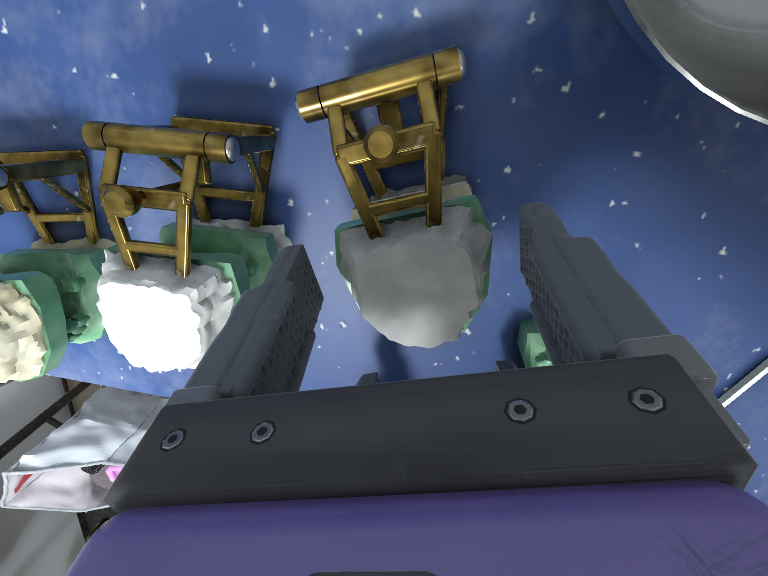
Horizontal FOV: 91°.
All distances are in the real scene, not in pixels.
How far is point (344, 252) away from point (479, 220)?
0.177 feet

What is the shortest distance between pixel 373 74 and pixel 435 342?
10.2 cm

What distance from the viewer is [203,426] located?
70mm

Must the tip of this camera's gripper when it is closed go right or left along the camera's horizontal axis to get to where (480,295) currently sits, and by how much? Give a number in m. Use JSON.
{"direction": "right", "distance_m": 0.025}

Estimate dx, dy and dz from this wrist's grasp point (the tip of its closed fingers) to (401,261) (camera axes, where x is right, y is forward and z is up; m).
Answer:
(-0.005, -0.014, -0.003)

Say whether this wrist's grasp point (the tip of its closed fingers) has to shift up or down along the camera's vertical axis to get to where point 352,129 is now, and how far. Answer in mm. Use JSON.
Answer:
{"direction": "up", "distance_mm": 68}

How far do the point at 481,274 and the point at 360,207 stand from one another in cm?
5.3

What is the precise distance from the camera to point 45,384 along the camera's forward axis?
51.68 inches

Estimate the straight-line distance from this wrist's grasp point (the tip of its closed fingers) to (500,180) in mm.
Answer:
81

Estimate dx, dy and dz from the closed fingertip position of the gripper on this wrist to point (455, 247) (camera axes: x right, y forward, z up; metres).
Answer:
(0.014, -0.018, 0.002)

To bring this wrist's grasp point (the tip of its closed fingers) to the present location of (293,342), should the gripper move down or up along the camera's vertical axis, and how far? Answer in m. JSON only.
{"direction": "down", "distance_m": 0.032}

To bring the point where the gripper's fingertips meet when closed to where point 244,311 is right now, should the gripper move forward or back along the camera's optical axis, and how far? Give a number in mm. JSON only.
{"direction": "back", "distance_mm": 34}

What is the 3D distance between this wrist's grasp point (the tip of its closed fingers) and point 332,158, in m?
0.086

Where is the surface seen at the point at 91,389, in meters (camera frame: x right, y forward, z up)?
(-1.076, 1.395, -0.373)

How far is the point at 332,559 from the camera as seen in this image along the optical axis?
0.047m

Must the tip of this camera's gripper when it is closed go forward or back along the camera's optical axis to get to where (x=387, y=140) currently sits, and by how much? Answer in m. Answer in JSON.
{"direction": "back", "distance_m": 0.035}

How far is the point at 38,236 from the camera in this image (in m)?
0.242

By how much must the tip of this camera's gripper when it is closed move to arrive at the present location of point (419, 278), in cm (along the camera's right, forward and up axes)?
(0.2, -1.2, -0.9)

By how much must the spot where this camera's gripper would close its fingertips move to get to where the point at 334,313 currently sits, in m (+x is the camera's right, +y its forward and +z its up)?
(-0.043, 0.089, -0.029)

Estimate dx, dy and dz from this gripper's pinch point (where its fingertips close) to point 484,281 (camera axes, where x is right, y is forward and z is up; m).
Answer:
(0.030, 0.005, -0.010)
